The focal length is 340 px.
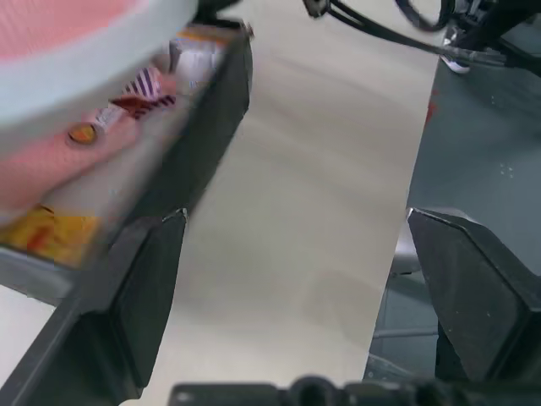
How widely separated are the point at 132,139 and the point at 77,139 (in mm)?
36

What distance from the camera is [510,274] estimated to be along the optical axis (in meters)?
0.07

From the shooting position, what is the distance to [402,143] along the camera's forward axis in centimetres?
30.5

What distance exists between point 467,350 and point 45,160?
0.21 m

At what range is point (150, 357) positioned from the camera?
2.90 inches

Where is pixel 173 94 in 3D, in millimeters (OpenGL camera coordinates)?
(-70, 80, -239)

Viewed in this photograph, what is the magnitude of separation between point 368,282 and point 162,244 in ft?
0.59

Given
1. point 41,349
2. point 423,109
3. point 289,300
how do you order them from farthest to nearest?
point 423,109 → point 289,300 → point 41,349

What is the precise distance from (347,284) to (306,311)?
36 millimetres

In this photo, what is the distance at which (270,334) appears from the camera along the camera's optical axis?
0.20m

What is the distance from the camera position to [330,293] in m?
0.22

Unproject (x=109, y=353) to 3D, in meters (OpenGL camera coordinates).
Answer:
(-0.030, -0.028, -0.062)

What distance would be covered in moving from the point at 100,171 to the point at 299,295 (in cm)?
15.3

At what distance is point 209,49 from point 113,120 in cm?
8.0

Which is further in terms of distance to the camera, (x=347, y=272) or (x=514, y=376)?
(x=347, y=272)

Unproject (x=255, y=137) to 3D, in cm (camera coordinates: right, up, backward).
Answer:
(-1.2, 5.5, -27.2)

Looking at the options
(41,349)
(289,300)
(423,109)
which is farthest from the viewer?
(423,109)

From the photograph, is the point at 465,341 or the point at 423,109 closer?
the point at 465,341

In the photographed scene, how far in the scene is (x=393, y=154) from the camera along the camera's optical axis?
0.29 meters

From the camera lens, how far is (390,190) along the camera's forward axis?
0.899ft

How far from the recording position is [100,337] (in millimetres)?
60

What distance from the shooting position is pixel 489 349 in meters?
0.07

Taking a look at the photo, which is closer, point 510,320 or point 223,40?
point 510,320
